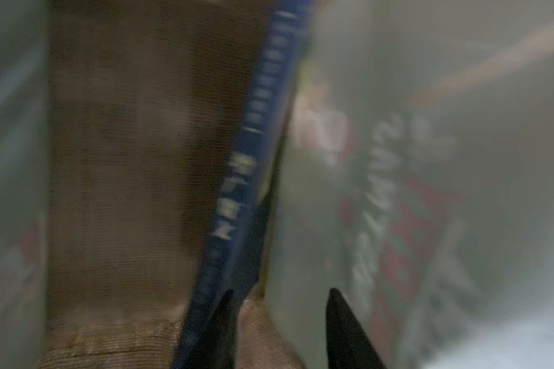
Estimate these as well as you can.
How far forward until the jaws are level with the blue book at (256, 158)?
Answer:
approximately 1.1 cm
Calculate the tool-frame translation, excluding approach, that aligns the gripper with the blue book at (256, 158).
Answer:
left by 0.8 cm and up by 4.7 cm
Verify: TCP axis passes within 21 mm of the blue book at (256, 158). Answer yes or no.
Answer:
no
